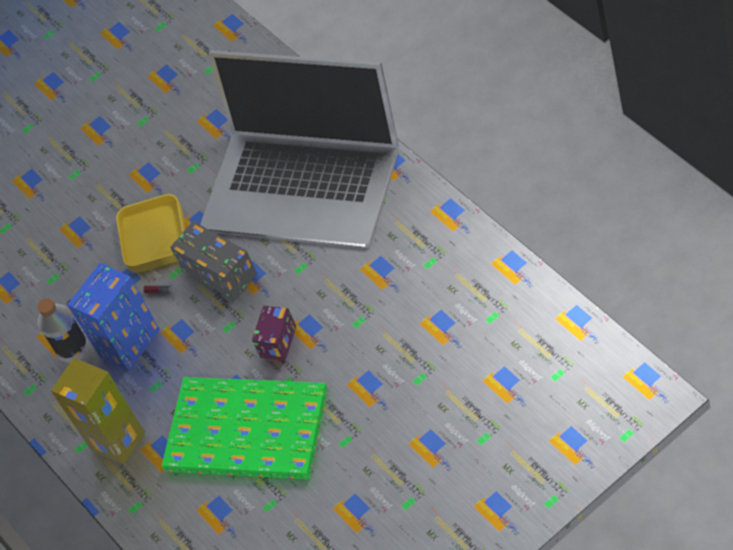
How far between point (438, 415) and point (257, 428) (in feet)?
1.02

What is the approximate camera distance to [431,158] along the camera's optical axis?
4767 millimetres

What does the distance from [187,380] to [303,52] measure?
5.273ft

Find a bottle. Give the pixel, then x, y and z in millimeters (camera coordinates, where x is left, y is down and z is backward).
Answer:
[61,331], at (536, 99, -3629)

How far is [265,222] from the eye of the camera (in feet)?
12.38

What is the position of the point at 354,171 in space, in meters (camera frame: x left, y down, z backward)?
(0.023, -0.189, -3.791)

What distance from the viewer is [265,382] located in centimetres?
356.6

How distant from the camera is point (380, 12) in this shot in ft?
16.56

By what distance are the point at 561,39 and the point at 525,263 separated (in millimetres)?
1384

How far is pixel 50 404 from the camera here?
12.027ft

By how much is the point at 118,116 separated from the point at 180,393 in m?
0.68

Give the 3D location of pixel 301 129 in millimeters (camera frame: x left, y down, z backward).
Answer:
(120, -270, -3839)

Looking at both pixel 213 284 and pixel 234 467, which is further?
pixel 213 284

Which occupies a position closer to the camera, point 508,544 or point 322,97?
point 508,544

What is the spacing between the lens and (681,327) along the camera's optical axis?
437.5 centimetres

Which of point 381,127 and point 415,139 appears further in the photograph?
point 415,139

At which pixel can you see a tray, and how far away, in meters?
(149, 232), 3.828 meters

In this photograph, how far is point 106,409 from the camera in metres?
3.46

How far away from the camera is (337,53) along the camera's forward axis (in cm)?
500.3
